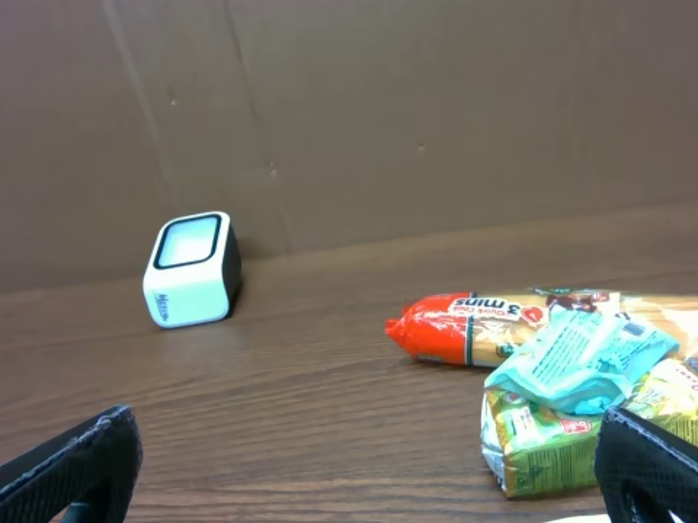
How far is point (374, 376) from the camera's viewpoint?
0.395 meters

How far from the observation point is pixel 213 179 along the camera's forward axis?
637mm

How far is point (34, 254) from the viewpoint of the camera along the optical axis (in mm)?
714

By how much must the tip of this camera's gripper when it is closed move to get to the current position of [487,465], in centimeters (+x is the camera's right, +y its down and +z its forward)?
(8.5, 9.5, 20.0)

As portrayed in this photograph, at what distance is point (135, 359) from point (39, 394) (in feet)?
0.300

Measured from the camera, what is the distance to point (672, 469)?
6.9 cm

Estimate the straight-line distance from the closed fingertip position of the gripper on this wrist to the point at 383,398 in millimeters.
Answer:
285

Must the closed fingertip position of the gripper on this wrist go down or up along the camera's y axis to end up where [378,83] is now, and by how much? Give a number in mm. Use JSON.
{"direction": "up", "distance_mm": 247}

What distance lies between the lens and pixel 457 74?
54.7 cm

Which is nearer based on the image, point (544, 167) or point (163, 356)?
point (163, 356)

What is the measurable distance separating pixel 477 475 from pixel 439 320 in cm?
12.0

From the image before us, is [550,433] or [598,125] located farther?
[598,125]

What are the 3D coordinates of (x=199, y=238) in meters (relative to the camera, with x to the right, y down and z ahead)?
(-0.174, -0.026, 0.557)

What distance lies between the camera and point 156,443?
374 millimetres

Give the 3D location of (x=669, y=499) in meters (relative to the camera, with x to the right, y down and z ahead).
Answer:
(0.050, 0.037, 0.071)

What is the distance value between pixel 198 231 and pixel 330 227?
0.576ft

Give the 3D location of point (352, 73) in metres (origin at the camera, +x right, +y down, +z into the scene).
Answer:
(0.005, -0.224, 0.559)

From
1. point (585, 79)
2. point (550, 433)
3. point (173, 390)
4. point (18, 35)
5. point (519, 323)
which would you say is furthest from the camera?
point (18, 35)

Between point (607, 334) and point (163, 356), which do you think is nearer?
point (607, 334)

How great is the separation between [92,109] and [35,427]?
1.289 feet

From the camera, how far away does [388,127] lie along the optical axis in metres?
0.582

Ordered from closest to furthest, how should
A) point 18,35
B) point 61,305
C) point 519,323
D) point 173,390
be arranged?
point 519,323, point 173,390, point 18,35, point 61,305

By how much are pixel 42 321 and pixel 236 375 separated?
1.141 feet

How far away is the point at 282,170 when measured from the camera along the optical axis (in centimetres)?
62.2

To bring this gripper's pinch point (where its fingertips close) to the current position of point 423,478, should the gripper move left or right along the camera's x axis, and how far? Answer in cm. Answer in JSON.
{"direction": "right", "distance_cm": 4.4}

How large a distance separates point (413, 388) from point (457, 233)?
0.296 m

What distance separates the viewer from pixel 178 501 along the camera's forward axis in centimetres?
32.0
